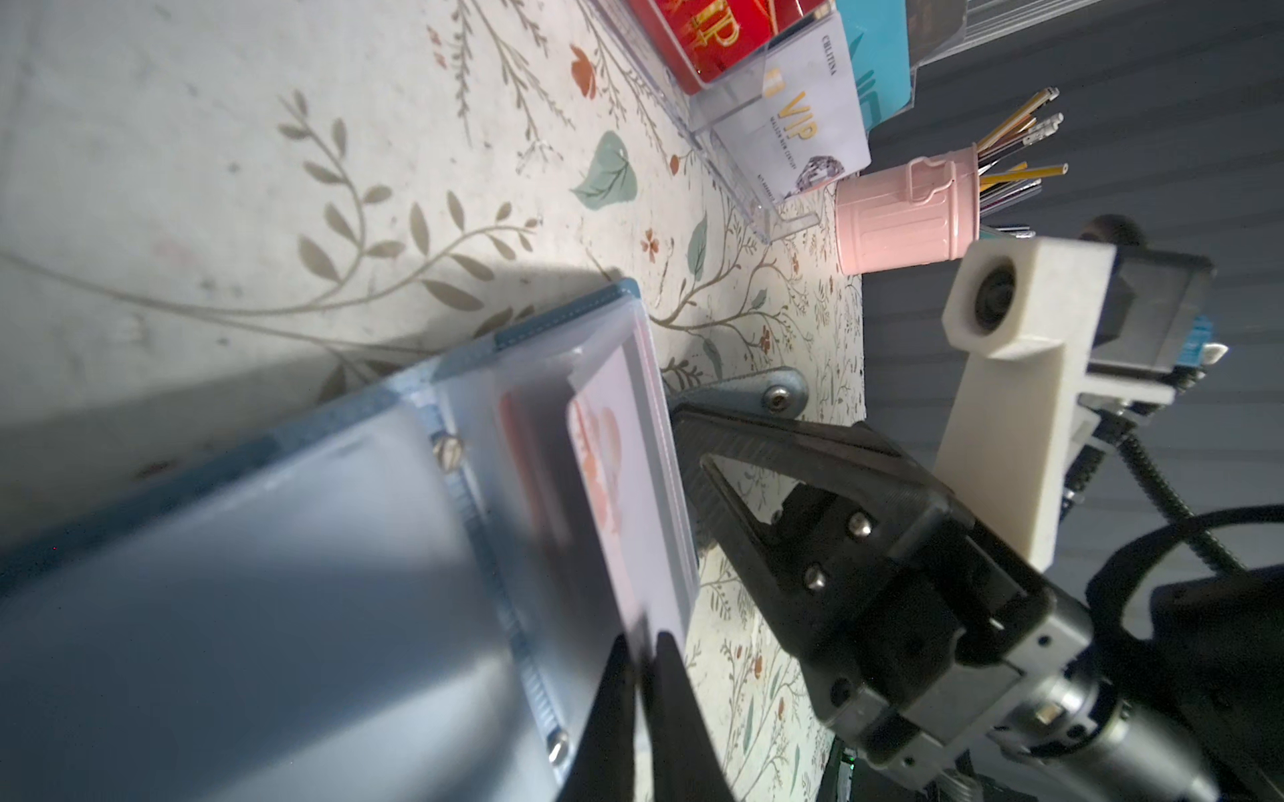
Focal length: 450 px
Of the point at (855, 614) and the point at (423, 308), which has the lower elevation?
the point at (423, 308)
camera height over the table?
about 8.1cm
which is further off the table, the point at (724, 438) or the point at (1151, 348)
the point at (1151, 348)
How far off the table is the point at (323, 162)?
about 0.0cm
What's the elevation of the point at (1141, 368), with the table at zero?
about 12.8cm
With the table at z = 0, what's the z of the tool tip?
about 2.8cm
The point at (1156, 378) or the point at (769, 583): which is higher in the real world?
the point at (1156, 378)
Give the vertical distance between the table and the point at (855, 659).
about 6.1cm
